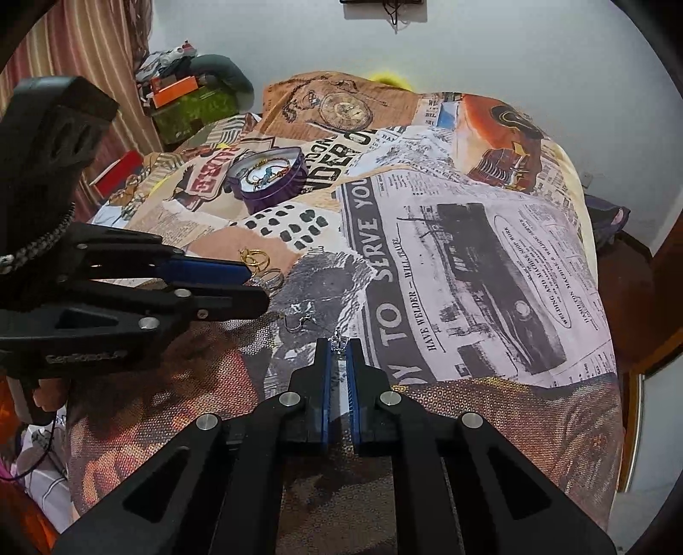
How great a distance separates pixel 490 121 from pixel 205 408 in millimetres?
719

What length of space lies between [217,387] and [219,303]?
1.62 inches

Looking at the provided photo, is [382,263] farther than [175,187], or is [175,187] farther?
[175,187]

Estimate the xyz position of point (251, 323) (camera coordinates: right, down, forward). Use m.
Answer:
(-0.047, 0.024, 0.146)

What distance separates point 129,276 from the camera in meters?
0.122

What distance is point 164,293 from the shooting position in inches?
3.78

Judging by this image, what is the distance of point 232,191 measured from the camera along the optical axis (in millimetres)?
311

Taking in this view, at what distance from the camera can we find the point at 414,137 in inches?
14.40

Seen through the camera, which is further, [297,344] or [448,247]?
[448,247]

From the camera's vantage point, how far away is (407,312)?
0.507 feet

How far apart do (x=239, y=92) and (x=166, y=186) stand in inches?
60.51

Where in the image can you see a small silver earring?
(339, 341)

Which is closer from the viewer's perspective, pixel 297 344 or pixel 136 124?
pixel 297 344

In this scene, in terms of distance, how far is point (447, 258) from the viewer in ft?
0.615

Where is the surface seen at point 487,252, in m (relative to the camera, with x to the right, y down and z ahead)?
(0.130, -0.025, 0.194)

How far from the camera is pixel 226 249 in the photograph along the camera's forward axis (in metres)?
0.196

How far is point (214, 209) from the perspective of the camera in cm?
31.2

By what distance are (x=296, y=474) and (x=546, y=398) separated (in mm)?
140
